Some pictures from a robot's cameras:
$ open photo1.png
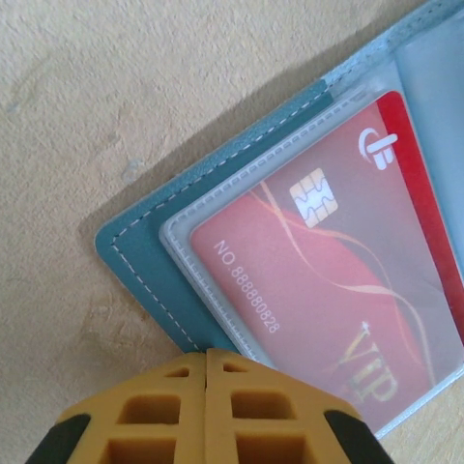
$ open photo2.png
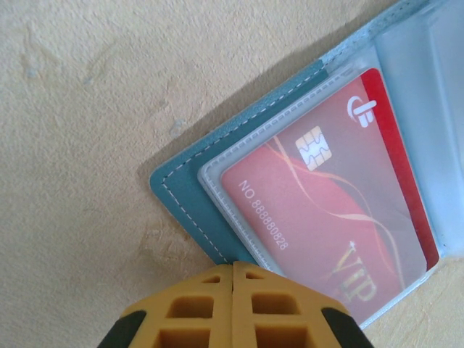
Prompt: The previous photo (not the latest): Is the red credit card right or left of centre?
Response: right

